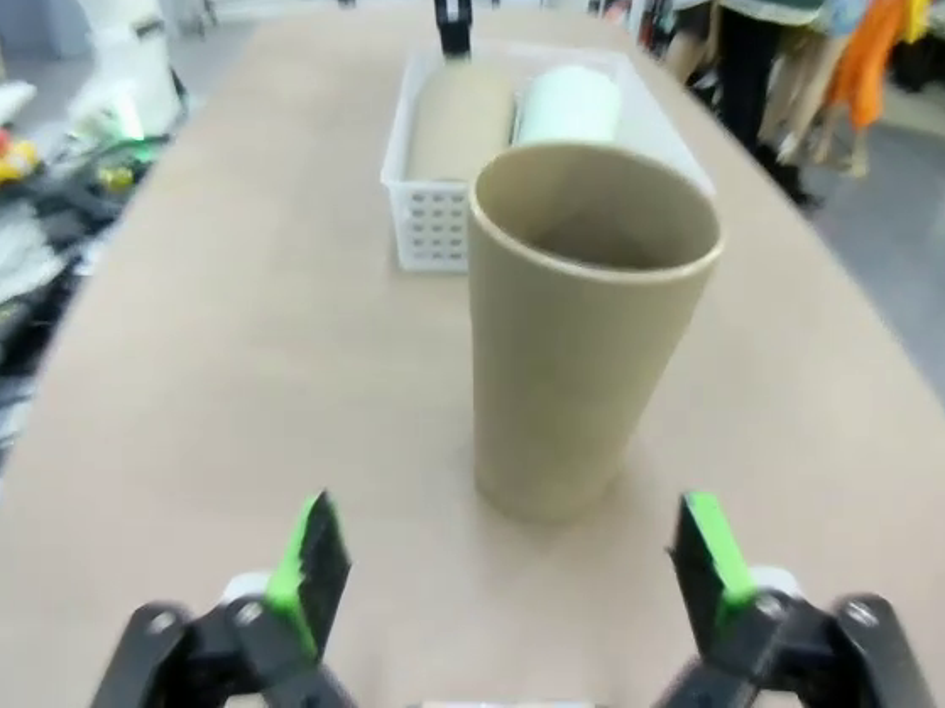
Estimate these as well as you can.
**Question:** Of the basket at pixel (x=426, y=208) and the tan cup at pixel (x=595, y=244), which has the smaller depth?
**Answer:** tan cup

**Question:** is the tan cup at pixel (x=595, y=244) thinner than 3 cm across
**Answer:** No.

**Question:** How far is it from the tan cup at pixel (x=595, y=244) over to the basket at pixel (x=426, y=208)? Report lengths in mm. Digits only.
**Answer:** 154

